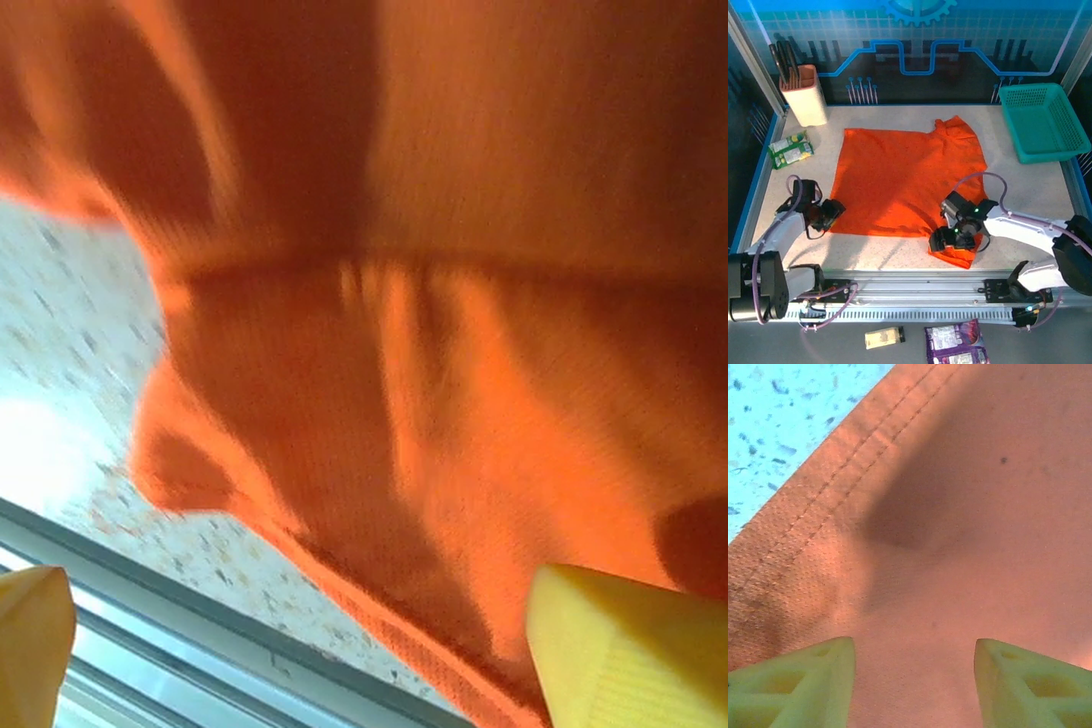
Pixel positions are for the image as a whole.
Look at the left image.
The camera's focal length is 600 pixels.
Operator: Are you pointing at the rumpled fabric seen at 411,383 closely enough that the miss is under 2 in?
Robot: Yep.
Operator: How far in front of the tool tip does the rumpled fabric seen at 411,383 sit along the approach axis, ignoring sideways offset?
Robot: Estimated 0.028 m.
